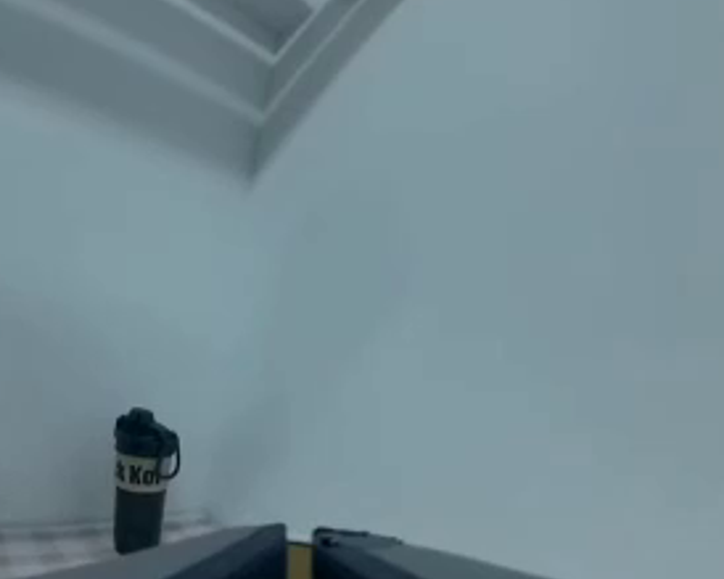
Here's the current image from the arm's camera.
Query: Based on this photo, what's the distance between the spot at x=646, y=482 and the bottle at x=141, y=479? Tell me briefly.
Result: Roughly 601 mm.
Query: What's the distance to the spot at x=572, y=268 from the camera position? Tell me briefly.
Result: Maybe 416 mm.
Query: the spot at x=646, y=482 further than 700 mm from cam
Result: No
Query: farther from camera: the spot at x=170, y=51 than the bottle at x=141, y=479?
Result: Yes
